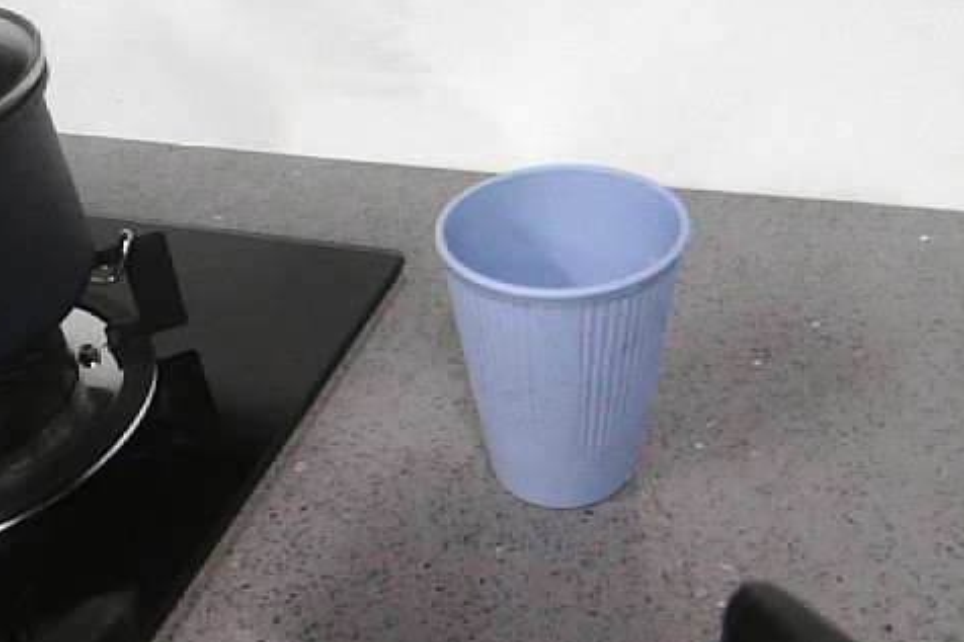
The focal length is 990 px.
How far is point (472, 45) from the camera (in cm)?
55.3
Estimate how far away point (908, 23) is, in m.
0.480
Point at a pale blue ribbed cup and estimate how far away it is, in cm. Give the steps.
Pixel: (564, 252)
Opposite edges: (548, 167), (623, 482)
Size in the image = sqrt((623 - 548)^2 + (482 - 167)^2) = 324 px
Physical size ≈ 11.9 cm
Distance = focal length * physical size / size in the image = 990 * 11.9 / 324 = 36.4 cm
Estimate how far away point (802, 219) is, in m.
0.508
